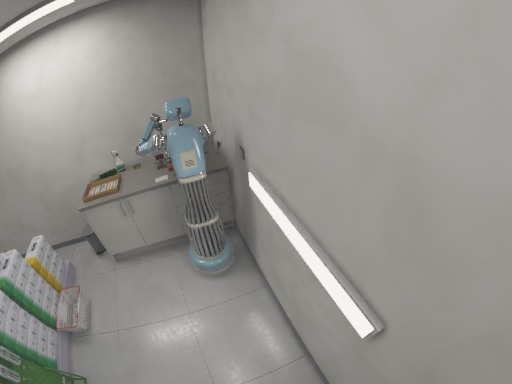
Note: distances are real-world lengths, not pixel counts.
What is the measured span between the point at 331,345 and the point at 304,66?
1.42 meters

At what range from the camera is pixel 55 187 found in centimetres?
186.9

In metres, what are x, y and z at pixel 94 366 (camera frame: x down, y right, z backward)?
(1.654, -1.531, -1.138)

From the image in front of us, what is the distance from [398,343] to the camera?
507mm

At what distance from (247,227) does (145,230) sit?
113.1cm

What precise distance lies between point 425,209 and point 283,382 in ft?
5.60

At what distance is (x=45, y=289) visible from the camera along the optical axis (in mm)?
1289

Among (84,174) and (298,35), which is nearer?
(298,35)

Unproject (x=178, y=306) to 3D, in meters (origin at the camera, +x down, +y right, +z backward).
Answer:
(1.119, -0.757, -1.809)

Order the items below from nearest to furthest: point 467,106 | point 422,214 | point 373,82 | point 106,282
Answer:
point 467,106 < point 422,214 < point 373,82 < point 106,282

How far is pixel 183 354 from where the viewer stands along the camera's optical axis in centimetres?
142.1

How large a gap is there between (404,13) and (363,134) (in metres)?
0.34

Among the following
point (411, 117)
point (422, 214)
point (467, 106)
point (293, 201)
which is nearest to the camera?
point (467, 106)

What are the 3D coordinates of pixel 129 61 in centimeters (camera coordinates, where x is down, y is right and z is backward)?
(-131.0, -127.0, -162.4)

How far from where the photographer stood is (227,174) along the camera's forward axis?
218.8 cm

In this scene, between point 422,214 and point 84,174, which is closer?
point 422,214

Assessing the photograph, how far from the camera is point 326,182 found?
2.469 feet

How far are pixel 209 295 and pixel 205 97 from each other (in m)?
2.09

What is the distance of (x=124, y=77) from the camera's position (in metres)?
1.69

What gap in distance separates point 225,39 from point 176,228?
6.368ft

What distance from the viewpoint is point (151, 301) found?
1826 mm

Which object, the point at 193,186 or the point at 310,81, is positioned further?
the point at 193,186

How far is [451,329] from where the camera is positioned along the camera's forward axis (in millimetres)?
315
